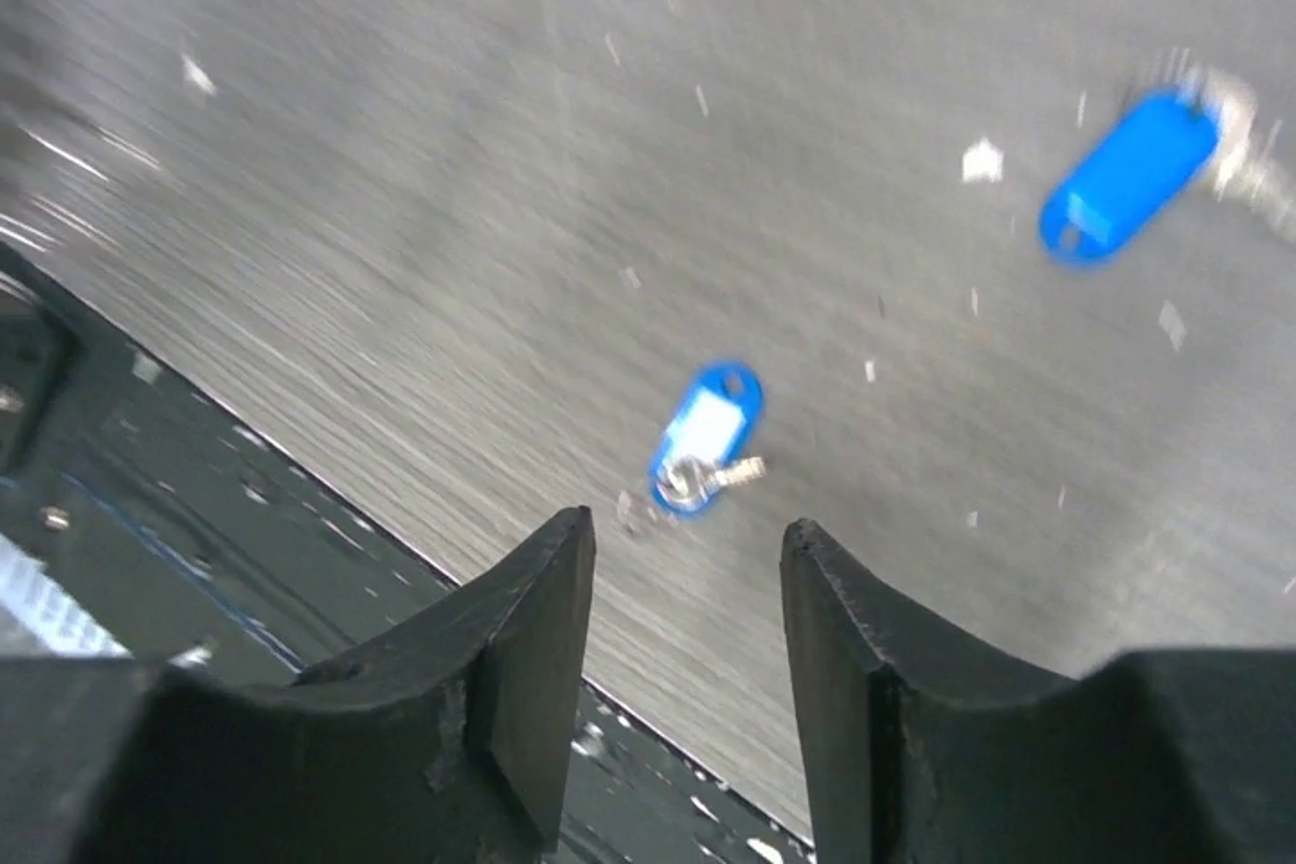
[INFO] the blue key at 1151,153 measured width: 2 cm
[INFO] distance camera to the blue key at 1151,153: 19 cm
